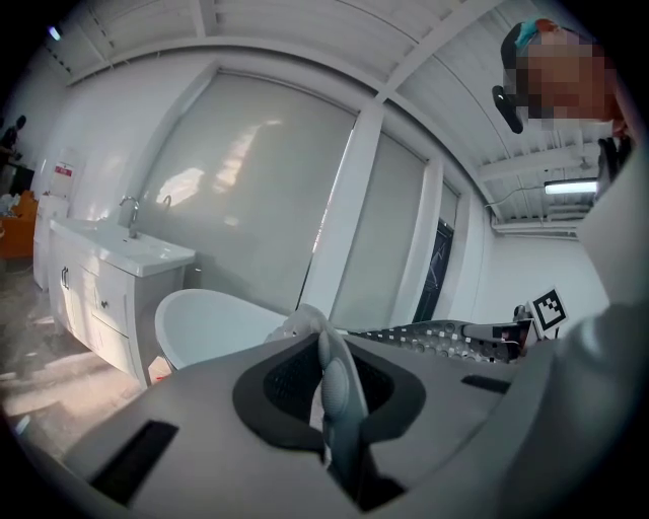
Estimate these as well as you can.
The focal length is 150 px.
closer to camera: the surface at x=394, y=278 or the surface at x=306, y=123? The surface at x=306, y=123.
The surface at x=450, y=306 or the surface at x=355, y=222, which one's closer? The surface at x=355, y=222.
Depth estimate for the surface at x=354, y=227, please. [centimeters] 116.3 centimeters.
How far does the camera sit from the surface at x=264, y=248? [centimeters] 110.1 centimeters.
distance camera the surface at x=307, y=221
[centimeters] 118.4 centimeters.
